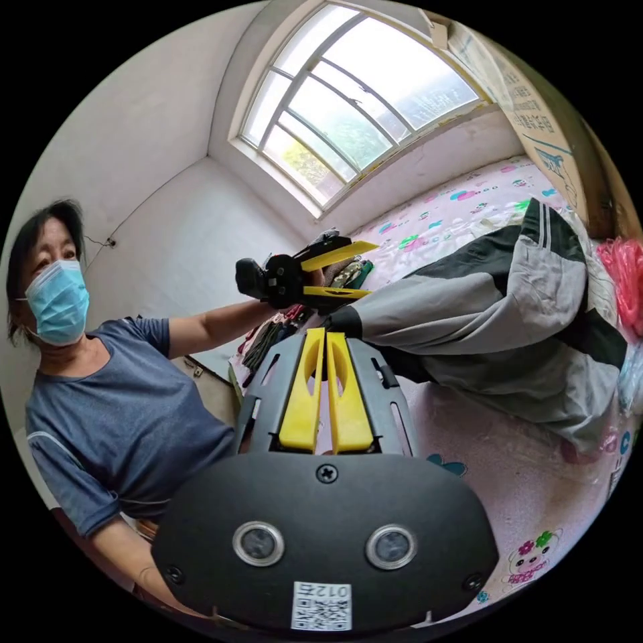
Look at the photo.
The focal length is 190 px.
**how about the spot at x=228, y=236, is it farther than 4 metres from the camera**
No

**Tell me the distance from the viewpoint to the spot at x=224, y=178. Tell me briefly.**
Roughly 2.32 metres from the viewpoint.

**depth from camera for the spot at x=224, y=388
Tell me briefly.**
The depth is 2.50 metres.

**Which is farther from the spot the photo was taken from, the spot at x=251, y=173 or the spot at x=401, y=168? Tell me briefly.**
The more distant is the spot at x=251, y=173.

